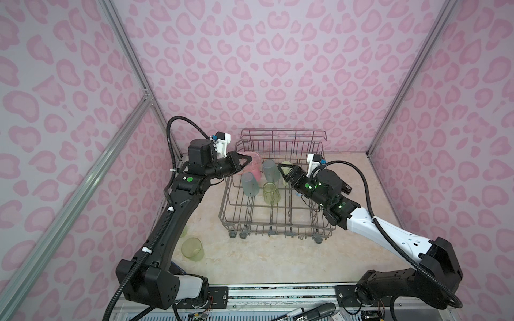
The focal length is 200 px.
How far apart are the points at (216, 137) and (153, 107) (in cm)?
54.0
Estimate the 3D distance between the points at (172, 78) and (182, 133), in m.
0.312
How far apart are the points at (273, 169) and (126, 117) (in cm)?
66.4
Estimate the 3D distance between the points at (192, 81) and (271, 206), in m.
0.692
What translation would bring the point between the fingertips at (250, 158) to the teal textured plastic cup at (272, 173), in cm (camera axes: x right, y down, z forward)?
8.7, 5.7, 29.3
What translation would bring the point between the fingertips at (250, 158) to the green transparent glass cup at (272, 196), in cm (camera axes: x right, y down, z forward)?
8.6, 17.3, 27.6
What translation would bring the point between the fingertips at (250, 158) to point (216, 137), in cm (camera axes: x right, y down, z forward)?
-10.9, -6.6, -5.9
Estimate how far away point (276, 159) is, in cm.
119.2
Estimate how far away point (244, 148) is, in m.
1.130
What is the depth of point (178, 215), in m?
0.470
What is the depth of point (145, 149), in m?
0.945
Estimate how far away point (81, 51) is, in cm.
62.3
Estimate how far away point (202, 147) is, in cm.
54.5
